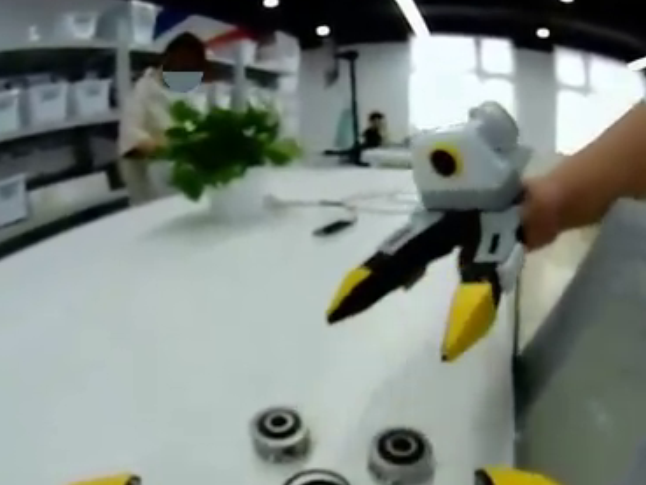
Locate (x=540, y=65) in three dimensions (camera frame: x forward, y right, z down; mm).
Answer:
(4060, 2930, -2549)

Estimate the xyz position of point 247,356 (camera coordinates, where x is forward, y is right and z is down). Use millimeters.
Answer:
(336, -72, 107)

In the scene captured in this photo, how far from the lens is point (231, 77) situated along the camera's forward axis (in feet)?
11.418

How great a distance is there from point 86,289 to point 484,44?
213.18 inches

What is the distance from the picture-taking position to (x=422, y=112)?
4.785 metres

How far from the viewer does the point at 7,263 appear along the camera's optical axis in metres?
0.729

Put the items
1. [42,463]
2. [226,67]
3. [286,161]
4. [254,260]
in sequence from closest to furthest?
[42,463] → [254,260] → [286,161] → [226,67]

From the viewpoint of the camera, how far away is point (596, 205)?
28.1cm

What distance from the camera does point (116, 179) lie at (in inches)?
99.26

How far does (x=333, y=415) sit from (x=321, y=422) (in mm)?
12

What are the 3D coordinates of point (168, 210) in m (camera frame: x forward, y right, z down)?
(1.120, -0.488, -0.114)

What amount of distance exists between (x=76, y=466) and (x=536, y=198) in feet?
1.386

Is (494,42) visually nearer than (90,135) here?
No

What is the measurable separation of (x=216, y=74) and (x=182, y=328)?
140.52 inches

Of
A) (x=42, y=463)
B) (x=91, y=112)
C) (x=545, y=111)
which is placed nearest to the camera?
(x=42, y=463)

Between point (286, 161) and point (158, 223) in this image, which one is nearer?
point (286, 161)

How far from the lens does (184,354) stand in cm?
33.9

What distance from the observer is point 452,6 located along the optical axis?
12.684 ft

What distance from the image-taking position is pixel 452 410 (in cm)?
25.7

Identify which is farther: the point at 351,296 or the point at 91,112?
the point at 91,112

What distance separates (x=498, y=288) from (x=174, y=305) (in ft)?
1.270

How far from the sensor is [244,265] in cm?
58.1

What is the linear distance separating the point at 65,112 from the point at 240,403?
238.0 centimetres
